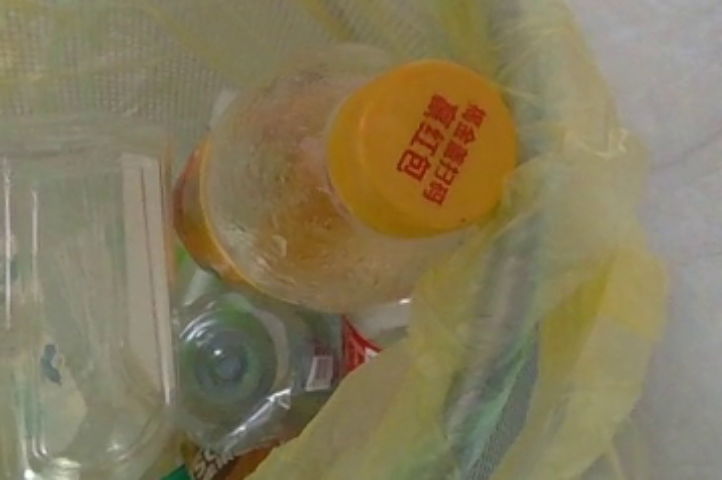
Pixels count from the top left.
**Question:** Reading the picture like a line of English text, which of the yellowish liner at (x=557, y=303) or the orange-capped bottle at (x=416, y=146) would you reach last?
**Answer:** the yellowish liner

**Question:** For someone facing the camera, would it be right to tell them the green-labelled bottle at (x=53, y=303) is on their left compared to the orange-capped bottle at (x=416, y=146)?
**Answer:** no

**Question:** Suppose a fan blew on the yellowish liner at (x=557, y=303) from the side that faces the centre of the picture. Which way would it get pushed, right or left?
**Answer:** right

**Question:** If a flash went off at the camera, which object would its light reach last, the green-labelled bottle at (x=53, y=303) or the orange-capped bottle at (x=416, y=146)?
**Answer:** the green-labelled bottle

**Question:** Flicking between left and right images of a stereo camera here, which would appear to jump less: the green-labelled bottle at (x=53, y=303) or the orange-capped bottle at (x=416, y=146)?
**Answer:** the green-labelled bottle

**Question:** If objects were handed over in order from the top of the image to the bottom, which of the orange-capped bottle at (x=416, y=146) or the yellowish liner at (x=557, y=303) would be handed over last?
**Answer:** the yellowish liner

